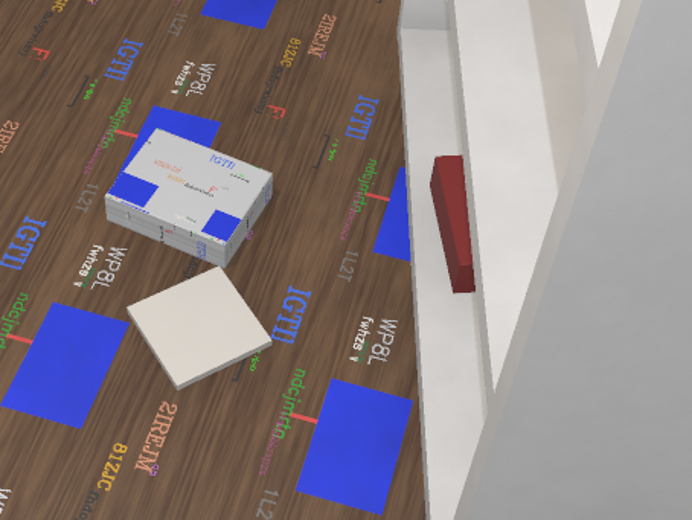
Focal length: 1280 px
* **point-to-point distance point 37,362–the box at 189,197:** 0.151m.
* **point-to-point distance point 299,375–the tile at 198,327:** 0.072m.
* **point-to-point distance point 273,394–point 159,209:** 0.150m.
